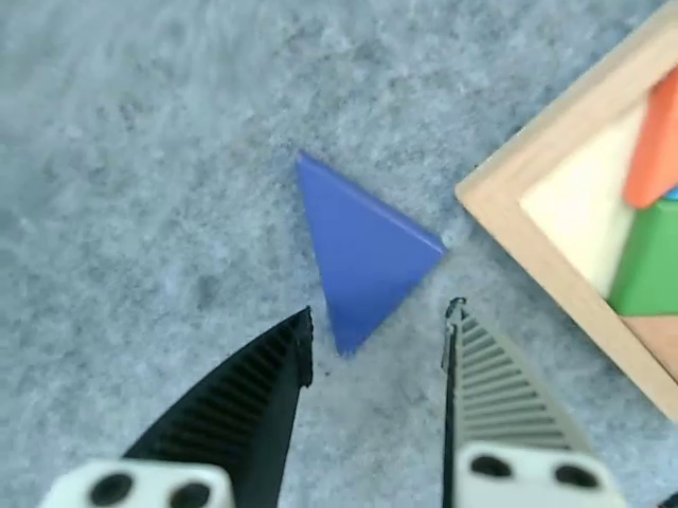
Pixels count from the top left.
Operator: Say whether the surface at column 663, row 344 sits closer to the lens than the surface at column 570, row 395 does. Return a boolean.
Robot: True
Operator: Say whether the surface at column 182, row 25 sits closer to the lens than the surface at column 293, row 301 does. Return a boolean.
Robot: True
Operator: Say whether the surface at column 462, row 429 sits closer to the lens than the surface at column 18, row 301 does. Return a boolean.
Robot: True
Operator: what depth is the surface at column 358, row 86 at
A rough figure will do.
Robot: Approx. 111mm
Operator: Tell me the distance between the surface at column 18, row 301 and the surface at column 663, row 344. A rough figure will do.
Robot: Approx. 185mm
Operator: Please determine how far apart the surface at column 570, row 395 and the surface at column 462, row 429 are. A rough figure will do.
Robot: Approx. 100mm
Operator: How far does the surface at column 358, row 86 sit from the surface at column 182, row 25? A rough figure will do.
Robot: Approx. 40mm
